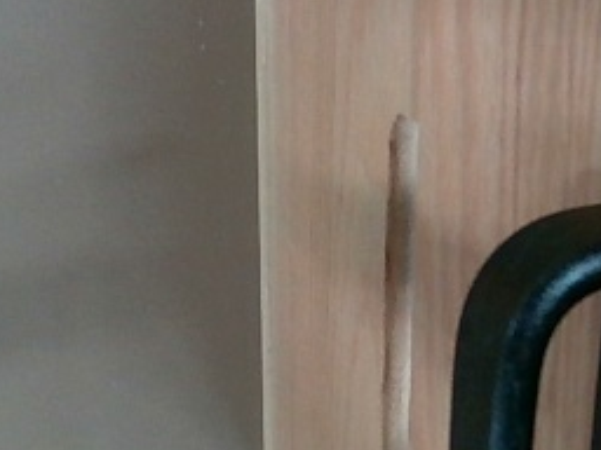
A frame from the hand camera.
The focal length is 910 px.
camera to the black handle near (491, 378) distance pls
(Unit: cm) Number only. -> 13
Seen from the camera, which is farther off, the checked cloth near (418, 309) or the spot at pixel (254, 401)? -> no checked cloth in view
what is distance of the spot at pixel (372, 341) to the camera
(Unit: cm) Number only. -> 28
